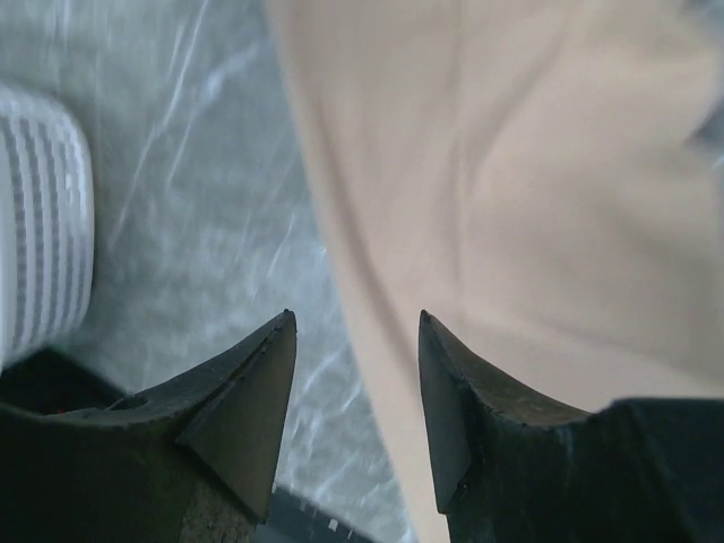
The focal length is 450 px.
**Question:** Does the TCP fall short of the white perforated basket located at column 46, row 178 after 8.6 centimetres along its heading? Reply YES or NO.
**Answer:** YES

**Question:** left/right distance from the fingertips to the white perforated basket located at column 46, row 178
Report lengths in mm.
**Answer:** 218 millimetres left

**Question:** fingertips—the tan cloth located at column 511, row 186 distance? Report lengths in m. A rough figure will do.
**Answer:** 0.13 metres

